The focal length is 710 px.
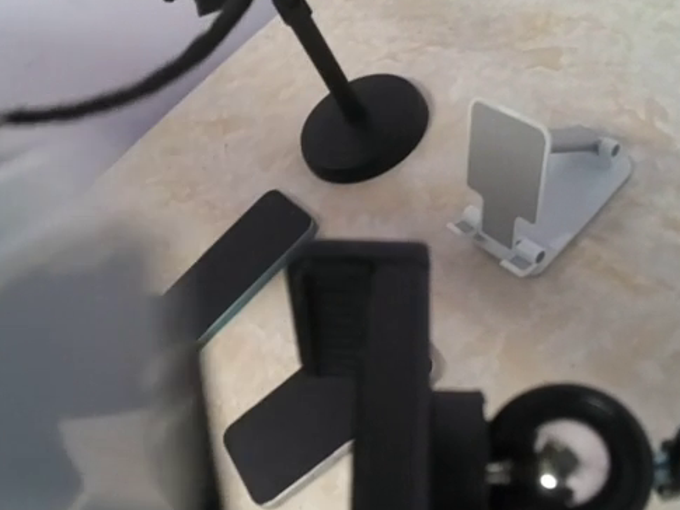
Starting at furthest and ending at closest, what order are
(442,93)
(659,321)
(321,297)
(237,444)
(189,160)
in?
(189,160), (442,93), (237,444), (659,321), (321,297)

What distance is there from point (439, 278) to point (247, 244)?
6.59 inches

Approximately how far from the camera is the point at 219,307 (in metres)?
0.55

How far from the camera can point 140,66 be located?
0.76 meters

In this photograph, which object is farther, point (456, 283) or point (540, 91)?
point (540, 91)

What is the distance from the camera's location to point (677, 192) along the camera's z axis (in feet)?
1.45

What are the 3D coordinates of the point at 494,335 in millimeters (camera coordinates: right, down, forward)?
(97, 51, 444)

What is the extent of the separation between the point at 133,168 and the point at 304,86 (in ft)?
0.66

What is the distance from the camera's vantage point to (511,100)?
0.55 meters

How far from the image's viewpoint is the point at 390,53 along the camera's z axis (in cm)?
65.0

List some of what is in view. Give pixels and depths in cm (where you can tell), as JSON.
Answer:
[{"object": "blurred phone", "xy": [82, 377]}, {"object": "silver stand", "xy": [530, 188], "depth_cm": 41.6}]

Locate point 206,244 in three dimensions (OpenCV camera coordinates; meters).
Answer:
(-0.114, -0.009, 0.607)

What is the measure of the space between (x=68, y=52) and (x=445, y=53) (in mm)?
388

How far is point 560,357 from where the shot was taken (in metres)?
0.42

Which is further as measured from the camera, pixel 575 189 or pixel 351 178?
pixel 351 178

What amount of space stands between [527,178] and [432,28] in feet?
0.94

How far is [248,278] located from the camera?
55.1cm

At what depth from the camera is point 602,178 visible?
47.2cm
